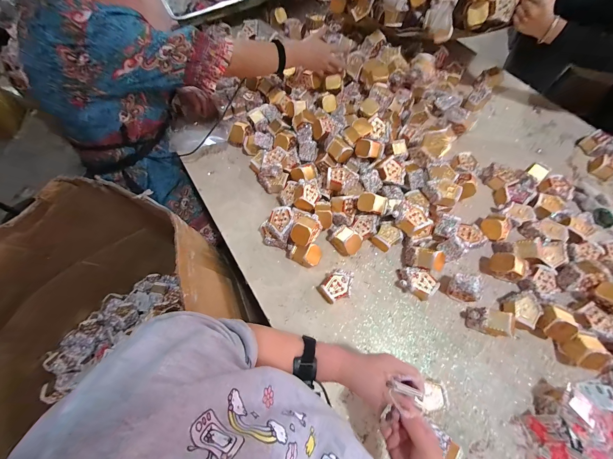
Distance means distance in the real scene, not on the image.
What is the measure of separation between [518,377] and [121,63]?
1095 mm

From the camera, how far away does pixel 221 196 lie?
0.76 meters

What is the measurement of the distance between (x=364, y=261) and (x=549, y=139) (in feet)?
2.44

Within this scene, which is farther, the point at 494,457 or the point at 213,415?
the point at 494,457

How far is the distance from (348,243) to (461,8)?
0.79 metres

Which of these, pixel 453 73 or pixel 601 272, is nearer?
pixel 601 272

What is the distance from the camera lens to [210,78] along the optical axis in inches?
25.45

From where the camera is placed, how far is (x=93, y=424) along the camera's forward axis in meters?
0.15

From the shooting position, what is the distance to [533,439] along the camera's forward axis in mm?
503

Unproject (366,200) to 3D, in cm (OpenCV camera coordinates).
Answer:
(15.0, -7.2, 63.7)

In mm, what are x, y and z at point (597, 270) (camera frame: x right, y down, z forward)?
(646, 92, 570)

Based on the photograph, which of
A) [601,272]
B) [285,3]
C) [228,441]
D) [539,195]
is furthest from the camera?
[285,3]

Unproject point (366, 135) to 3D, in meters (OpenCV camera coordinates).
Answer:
(0.166, -0.260, 0.711)

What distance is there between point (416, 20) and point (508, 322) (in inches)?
35.52

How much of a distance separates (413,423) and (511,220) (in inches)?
21.88

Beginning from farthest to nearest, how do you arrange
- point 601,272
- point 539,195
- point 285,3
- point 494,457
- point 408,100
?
point 285,3, point 408,100, point 539,195, point 601,272, point 494,457

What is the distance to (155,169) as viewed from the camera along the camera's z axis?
806 millimetres

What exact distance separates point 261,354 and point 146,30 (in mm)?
690

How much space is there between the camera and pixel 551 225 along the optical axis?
0.65 meters

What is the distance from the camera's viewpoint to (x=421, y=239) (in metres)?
0.64

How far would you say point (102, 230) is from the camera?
2.843 ft

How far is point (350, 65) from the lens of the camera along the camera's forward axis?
86.0cm

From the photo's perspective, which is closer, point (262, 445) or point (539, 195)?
point (262, 445)
